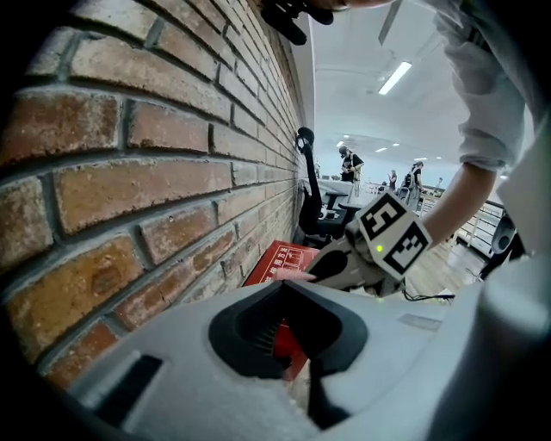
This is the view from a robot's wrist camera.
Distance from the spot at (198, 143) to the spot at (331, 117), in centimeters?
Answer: 405.4 cm.
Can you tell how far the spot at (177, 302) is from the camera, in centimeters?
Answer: 13.1 cm.
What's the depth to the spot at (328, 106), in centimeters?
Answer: 259.4 cm.
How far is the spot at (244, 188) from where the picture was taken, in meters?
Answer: 0.290 m.
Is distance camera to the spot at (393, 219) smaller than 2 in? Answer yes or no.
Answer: No.
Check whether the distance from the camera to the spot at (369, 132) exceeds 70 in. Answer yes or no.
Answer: Yes.
